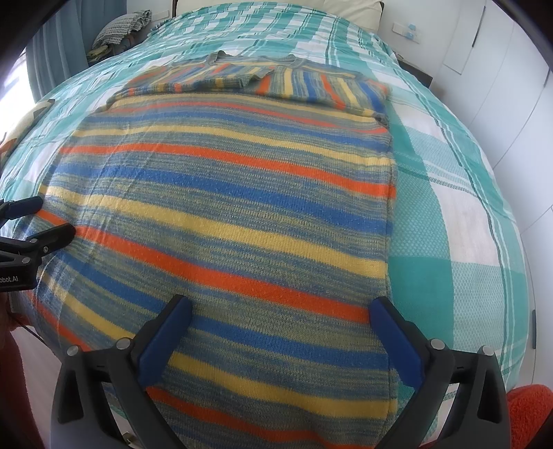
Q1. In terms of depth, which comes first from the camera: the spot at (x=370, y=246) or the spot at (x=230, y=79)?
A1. spot at (x=370, y=246)

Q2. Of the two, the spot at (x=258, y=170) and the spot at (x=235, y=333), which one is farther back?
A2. spot at (x=258, y=170)

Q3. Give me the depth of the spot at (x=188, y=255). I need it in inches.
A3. 4.1

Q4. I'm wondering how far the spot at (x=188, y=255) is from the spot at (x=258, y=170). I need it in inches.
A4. 2.7

